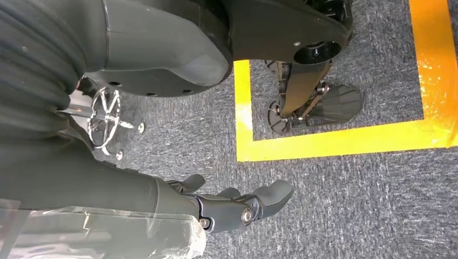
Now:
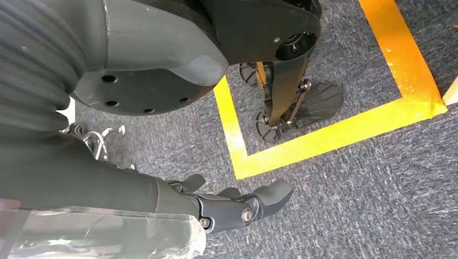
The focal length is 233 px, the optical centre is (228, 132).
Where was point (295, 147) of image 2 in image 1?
[301, 143]
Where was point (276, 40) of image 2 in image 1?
[297, 43]
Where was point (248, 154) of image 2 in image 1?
[254, 139]
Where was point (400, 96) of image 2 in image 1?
[422, 117]
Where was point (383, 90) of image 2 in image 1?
[406, 108]
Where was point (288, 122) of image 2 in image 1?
[299, 118]
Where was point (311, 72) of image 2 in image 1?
[336, 71]
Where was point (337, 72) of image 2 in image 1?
[364, 77]
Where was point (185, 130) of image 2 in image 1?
[198, 102]
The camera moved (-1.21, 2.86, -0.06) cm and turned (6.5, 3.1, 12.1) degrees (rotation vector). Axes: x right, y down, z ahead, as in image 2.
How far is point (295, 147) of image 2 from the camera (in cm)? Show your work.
Match in image 1: (301, 143)
Lens distortion: small
Corrected for the turn = (301, 143) rotated by (-6.5, -3.1, -12.1) degrees = (291, 155)
Parallax in y = 155 - 147 = 8 px, too small to triangulate
Depth: about 79.8 cm
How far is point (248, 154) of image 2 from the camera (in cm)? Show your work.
Match in image 1: (254, 139)
Lens distortion: small
Corrected for the turn = (254, 139) rotated by (-6.5, -3.1, -12.1) degrees = (245, 161)
Parallax in y = 161 - 154 = 7 px, too small to triangulate
Depth: about 90.6 cm
